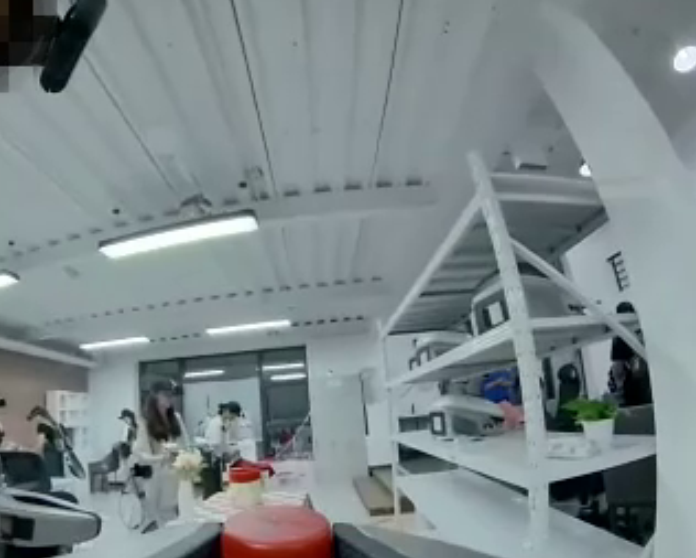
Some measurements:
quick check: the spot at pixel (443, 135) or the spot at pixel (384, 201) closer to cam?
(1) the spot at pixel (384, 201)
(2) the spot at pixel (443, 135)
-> (2)
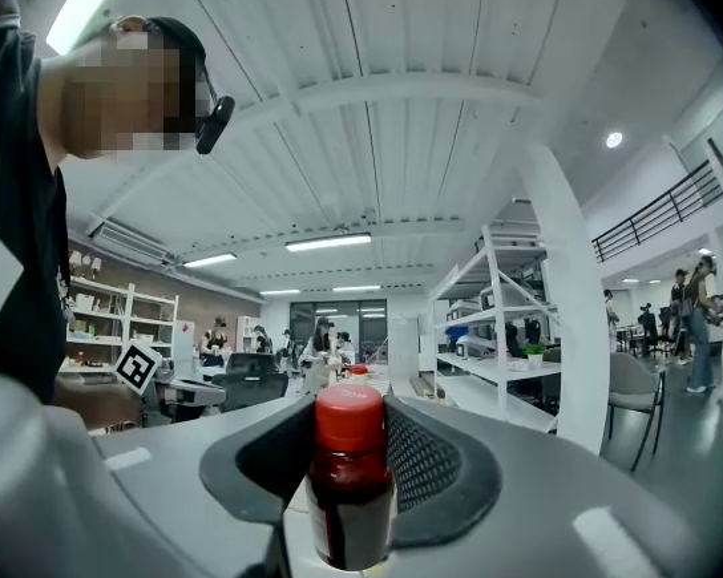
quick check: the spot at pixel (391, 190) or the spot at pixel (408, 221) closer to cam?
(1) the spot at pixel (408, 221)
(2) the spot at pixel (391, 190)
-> (2)
